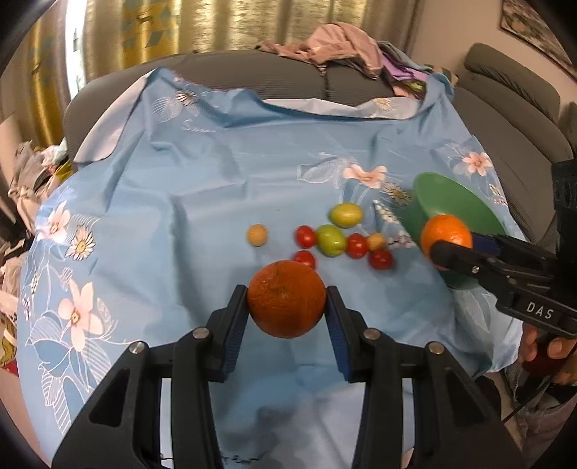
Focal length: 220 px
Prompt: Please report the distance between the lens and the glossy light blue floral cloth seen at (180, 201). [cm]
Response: 27.3 centimeters.

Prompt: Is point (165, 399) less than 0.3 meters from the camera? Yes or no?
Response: Yes.

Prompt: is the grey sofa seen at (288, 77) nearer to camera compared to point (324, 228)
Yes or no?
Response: No.

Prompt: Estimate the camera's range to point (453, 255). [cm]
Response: 11.9 centimeters.

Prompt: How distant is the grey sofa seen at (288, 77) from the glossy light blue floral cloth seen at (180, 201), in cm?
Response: 47.0 centimeters.

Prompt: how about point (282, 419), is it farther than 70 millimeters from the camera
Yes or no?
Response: Yes.

